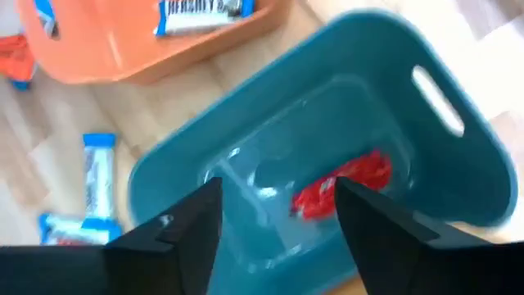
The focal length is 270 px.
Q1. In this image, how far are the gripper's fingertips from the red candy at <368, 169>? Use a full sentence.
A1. The separation between the fingertips and the red candy at <368, 169> measures 122 millimetres.

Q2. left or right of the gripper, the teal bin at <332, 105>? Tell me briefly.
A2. The teal bin lies to the gripper's right.

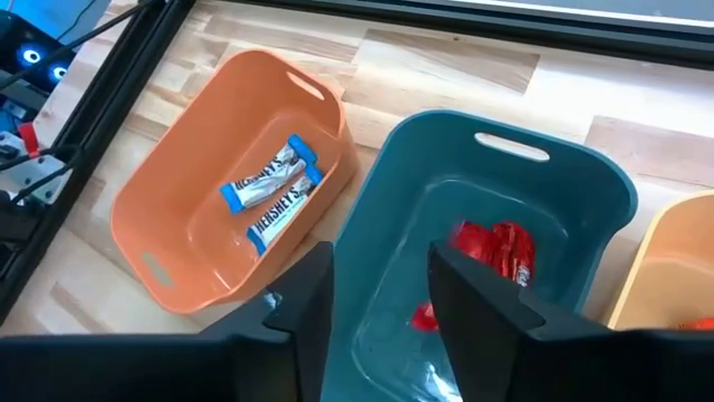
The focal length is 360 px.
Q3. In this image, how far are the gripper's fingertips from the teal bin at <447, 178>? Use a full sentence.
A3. The separation between the fingertips and the teal bin measures 200 millimetres.

